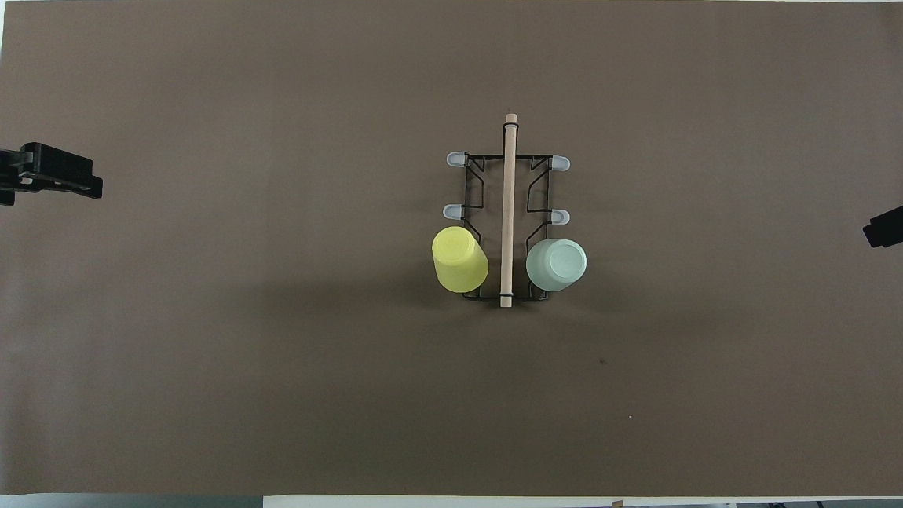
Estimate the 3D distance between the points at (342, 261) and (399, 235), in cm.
9.7
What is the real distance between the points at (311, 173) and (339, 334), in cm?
26.2
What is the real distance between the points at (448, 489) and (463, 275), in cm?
34.4
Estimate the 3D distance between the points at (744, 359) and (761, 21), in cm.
55.1
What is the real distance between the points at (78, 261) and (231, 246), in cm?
24.5
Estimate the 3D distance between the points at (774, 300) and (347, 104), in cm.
75.2
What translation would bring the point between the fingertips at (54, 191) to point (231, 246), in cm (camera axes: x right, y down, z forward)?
2.9, 6.7, 29.9
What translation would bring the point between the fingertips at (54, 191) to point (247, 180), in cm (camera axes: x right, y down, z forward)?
4.8, -3.8, 31.4
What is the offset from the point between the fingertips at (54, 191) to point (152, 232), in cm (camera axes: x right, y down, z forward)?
-9.7, 4.5, 30.3
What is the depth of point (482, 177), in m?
0.862
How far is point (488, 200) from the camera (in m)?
0.859
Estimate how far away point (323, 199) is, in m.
0.865
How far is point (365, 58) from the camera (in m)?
0.890
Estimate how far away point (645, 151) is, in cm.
87.6
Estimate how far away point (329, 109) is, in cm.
88.2
